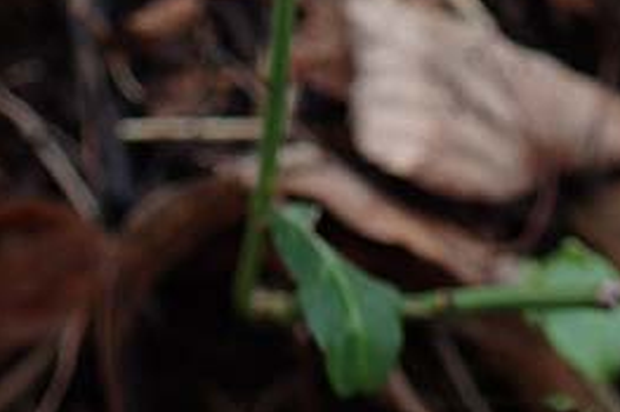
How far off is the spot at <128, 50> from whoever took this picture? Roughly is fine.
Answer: 30 centimetres
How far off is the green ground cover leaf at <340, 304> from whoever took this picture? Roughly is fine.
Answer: 24 centimetres
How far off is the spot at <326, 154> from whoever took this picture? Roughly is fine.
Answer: 28 centimetres
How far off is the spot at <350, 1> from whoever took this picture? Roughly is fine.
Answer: 29 centimetres
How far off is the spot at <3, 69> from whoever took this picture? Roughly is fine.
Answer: 29 centimetres
